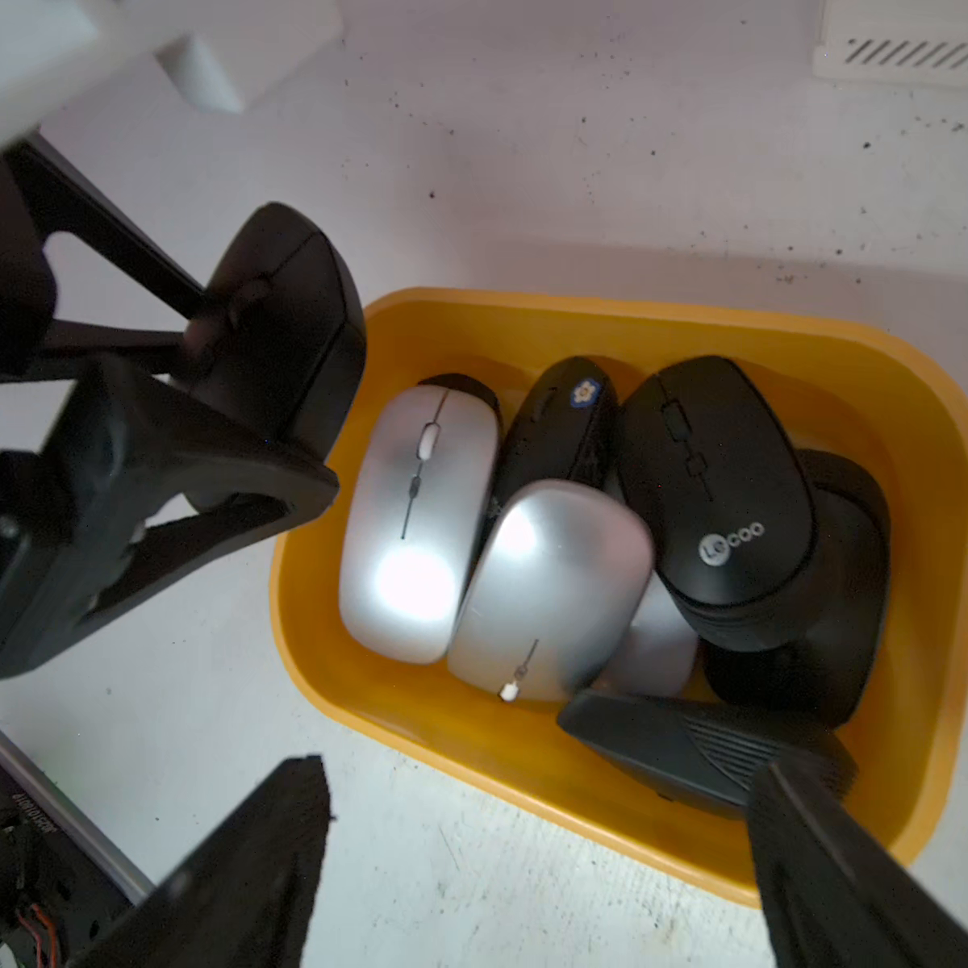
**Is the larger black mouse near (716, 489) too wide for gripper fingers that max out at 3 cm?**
Yes.

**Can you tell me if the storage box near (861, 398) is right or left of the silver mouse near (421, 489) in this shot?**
Right.

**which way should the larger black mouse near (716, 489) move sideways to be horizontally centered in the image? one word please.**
Left.

